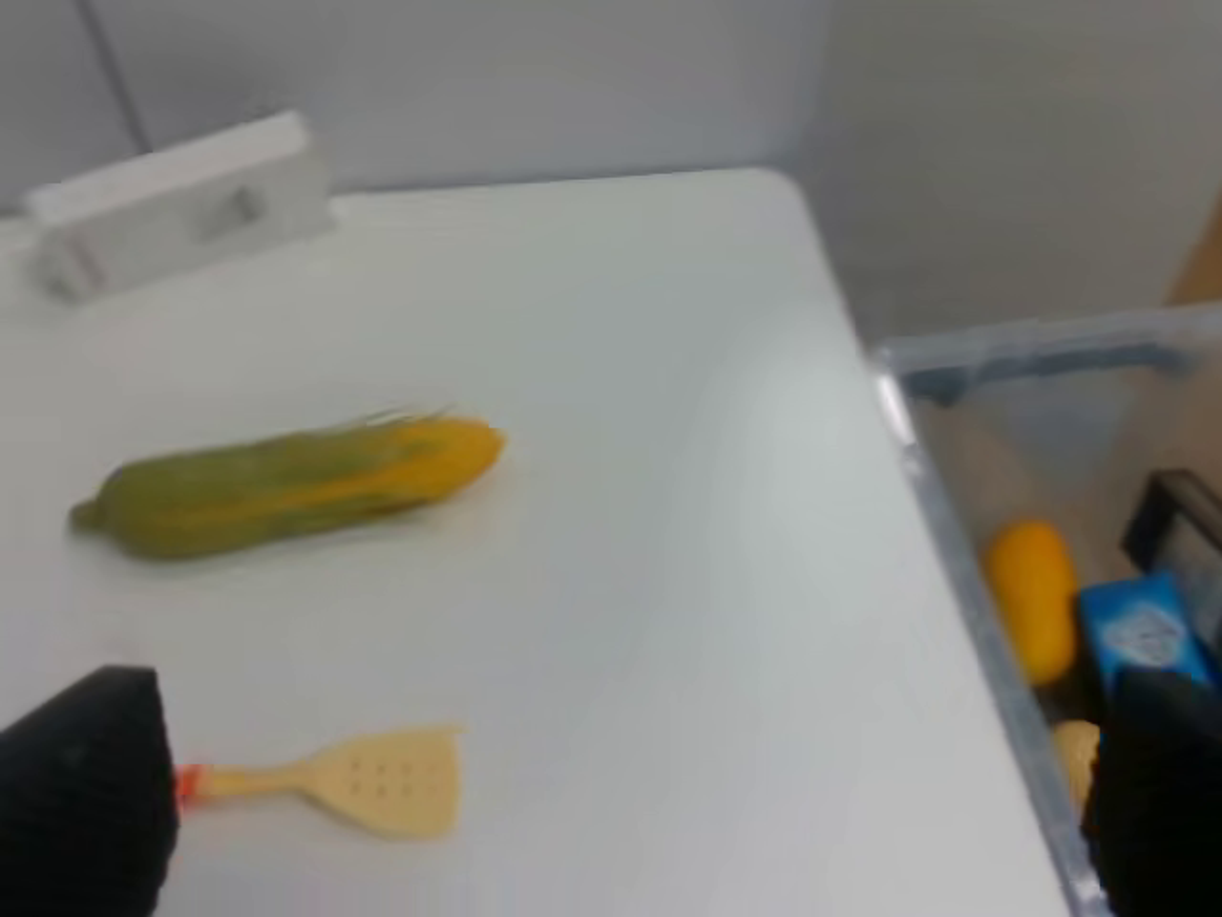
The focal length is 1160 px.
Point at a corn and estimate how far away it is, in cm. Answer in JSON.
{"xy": [287, 482], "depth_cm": 54.7}
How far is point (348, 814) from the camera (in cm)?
49.2
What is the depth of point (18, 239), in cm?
69.0
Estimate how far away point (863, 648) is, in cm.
55.8
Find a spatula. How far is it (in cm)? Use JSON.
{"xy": [354, 780], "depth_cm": 50.1}
